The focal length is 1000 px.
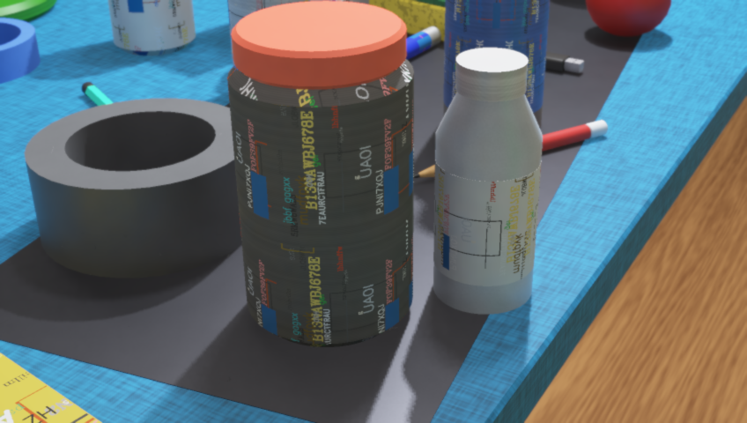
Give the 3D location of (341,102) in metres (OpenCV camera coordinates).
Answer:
(-0.012, -0.041, 0.376)

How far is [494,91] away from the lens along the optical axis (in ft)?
1.354

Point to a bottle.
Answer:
[486, 186]

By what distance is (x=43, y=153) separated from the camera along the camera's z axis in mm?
501

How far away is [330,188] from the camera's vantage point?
1.283 feet

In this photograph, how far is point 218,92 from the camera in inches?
27.76

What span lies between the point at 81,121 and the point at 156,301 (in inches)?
4.99

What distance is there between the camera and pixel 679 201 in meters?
2.032

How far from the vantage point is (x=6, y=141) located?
63.6cm

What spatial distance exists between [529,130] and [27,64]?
460 mm

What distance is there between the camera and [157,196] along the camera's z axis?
1.539 feet

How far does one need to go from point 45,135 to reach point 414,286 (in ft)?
0.686

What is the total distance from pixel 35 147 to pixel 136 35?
27.7 cm

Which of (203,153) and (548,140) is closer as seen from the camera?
(203,153)

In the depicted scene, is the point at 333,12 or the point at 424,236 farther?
the point at 424,236

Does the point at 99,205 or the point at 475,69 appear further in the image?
the point at 99,205

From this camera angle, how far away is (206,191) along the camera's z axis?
482 mm

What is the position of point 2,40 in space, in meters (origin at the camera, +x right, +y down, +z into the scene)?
(-0.291, -0.134, 0.788)
